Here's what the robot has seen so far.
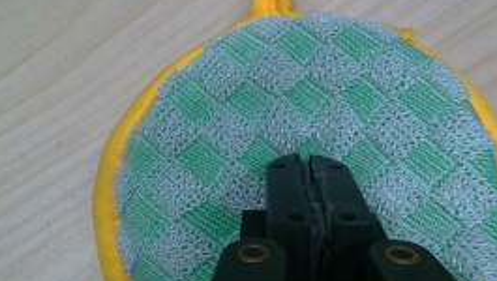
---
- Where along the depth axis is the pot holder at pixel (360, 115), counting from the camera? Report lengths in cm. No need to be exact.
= 11
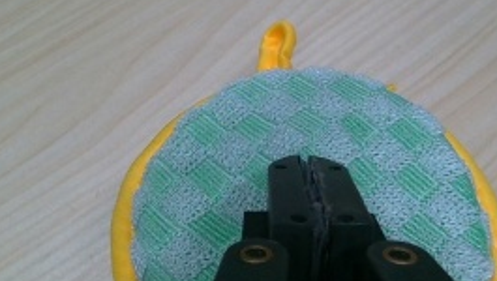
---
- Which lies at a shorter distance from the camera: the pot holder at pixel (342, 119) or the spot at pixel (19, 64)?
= pot holder at pixel (342, 119)
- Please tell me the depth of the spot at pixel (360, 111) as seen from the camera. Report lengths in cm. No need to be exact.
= 15
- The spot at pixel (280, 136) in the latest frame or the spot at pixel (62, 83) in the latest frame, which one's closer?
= spot at pixel (280, 136) in the latest frame
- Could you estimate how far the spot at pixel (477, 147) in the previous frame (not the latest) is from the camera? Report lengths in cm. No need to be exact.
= 10
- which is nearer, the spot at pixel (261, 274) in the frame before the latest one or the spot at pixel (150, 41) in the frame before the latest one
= spot at pixel (261, 274) in the frame before the latest one
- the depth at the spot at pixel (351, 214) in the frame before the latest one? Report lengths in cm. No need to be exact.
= 8
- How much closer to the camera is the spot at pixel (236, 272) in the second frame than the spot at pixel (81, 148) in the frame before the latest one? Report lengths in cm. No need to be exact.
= 7
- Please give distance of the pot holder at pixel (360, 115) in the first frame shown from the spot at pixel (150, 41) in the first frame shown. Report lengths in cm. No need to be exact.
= 8
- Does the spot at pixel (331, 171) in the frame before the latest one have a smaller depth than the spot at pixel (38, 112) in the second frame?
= yes
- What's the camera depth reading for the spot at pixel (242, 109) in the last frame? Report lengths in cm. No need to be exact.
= 15
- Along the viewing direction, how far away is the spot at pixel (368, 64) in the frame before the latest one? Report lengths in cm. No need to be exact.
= 11
